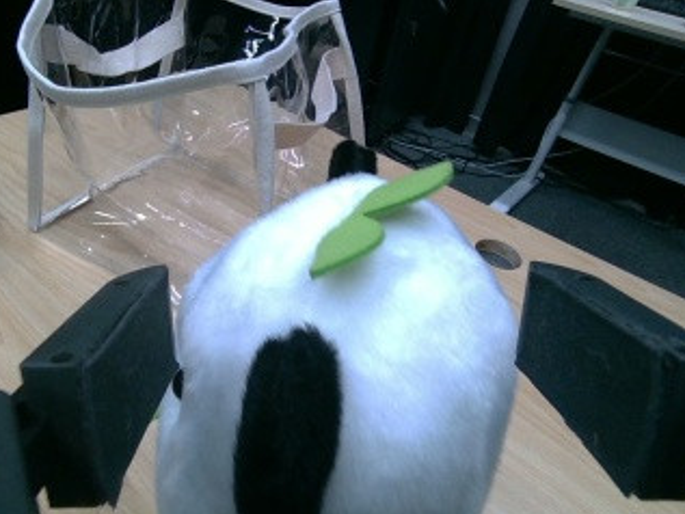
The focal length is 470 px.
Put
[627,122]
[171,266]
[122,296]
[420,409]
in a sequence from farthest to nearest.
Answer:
[627,122]
[171,266]
[420,409]
[122,296]

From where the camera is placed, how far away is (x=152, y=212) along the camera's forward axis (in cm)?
43.5

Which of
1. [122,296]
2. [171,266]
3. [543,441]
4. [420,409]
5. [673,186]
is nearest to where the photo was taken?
[122,296]

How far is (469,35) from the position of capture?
2.065m

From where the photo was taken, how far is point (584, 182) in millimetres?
2147

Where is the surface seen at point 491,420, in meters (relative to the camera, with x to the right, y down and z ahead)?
(0.035, 0.039, 0.113)

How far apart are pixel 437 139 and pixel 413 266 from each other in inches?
89.55

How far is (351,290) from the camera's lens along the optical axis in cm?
11.1

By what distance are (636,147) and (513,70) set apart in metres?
0.569

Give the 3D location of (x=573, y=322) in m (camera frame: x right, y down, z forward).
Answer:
(0.038, 0.011, 0.081)

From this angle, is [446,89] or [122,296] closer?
[122,296]

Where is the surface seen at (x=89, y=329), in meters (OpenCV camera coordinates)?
(-0.037, 0.011, 0.066)

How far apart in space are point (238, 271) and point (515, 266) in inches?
17.32

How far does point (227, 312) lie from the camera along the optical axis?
4.56 inches

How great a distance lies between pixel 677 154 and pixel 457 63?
933mm

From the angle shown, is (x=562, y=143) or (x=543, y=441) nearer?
(x=543, y=441)

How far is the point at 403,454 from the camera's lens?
9.7 centimetres

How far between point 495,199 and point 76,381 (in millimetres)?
1958

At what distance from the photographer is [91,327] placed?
66 mm

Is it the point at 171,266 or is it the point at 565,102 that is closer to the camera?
the point at 171,266

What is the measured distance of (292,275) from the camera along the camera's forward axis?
11.5 centimetres

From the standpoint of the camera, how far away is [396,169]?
612 mm

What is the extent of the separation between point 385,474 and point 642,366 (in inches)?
2.04
